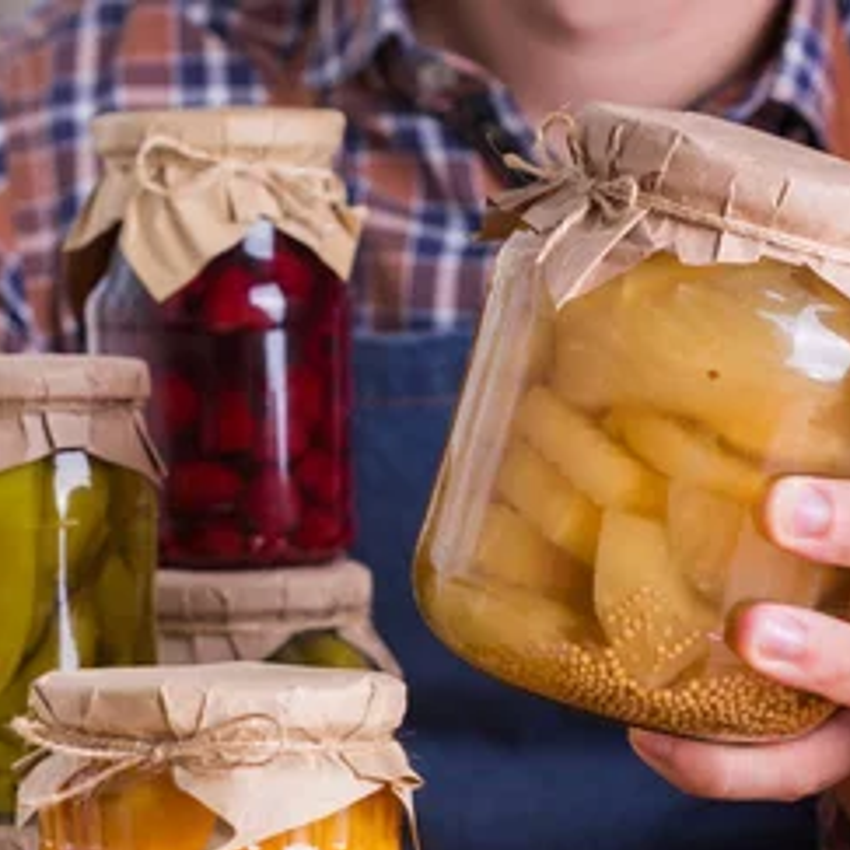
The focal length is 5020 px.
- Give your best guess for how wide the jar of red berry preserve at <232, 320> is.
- About 7.1cm.
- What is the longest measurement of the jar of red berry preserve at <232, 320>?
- close to 12.6cm
